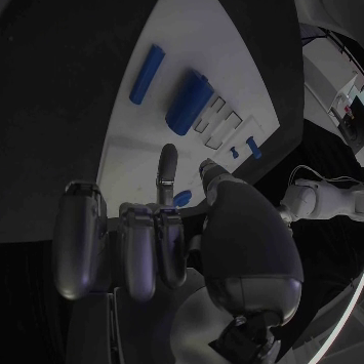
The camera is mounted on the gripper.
1. How far should the jaws open to grab the cylinder at x=191, y=99 (mm)?
31
2. Tell me how long the cylinder at x=191, y=99 is, end to end. In mm, please.
60
3. How far away does the cylinder at x=191, y=99 sit from the point where this was shot (mm)?
135
